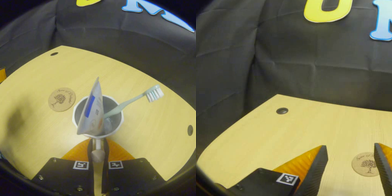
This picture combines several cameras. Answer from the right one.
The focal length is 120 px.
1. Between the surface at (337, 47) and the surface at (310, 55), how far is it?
180 millimetres
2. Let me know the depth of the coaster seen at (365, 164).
250 millimetres
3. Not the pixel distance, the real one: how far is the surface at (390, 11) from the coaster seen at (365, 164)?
833 millimetres
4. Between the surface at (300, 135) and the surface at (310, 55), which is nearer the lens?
The surface at (300, 135)
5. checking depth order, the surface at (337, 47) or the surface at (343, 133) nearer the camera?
The surface at (343, 133)
